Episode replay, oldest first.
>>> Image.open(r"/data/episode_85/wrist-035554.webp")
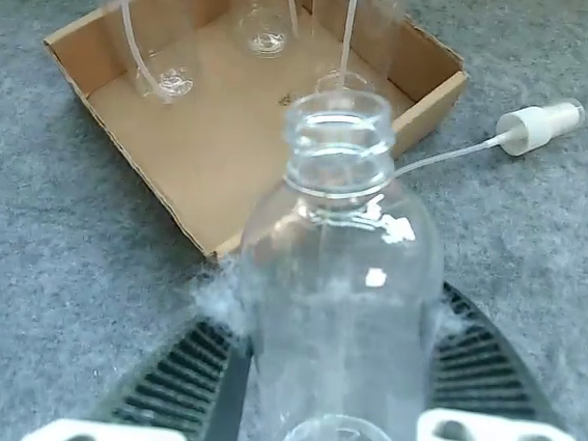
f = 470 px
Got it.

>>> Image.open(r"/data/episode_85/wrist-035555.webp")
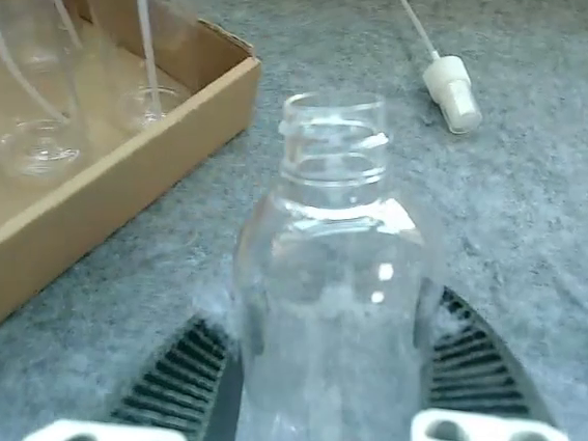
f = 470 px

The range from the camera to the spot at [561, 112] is 28.8cm.
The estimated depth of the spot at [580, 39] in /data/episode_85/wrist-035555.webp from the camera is 34.2cm.
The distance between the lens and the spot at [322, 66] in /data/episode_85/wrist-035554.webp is 27.9cm.
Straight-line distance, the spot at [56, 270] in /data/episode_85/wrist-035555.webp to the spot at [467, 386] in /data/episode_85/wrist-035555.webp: 14.7cm.
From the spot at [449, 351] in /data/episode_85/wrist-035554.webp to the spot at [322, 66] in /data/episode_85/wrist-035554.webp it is 21.6cm.
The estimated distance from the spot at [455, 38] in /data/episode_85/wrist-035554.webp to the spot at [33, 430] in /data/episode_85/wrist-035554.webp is 30.6cm.
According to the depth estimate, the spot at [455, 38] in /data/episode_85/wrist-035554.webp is 29.3cm from the camera.
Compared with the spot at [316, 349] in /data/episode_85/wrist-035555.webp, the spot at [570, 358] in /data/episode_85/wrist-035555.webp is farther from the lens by 8.3cm.
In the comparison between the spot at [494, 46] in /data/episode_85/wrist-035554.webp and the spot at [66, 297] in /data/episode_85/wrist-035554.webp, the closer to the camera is the spot at [66, 297] in /data/episode_85/wrist-035554.webp.
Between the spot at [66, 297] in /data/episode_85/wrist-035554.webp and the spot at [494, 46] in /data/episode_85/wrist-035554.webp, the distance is 27.9cm.
